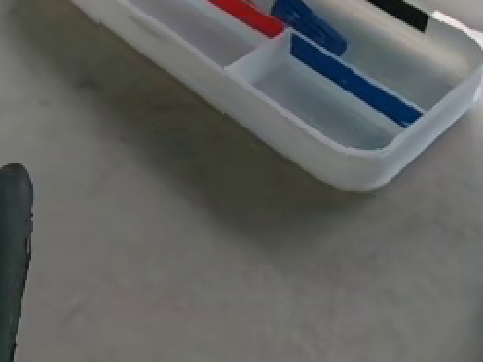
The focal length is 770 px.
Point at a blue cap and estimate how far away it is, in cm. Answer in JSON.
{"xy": [291, 10], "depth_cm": 29.6}
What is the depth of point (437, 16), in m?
0.307
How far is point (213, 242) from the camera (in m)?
0.229
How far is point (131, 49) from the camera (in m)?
0.290
